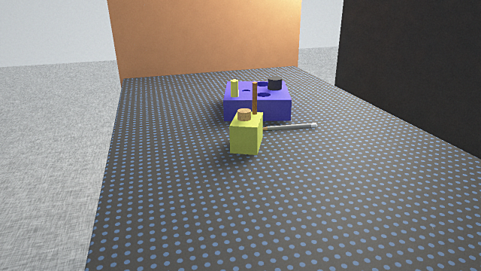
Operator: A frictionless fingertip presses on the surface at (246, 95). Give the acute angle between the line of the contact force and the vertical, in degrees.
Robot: approx. 1 degree
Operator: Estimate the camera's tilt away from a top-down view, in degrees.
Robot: approx. 66 degrees
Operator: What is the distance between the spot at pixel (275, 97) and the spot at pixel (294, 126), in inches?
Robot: approx. 3.1 inches
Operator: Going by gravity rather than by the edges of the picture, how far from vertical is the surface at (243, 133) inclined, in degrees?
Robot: approx. 0 degrees
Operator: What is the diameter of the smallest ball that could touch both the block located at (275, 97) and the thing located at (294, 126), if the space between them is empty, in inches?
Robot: approx. 1.5 inches
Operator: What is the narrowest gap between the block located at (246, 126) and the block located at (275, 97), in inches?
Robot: approx. 2.9 inches
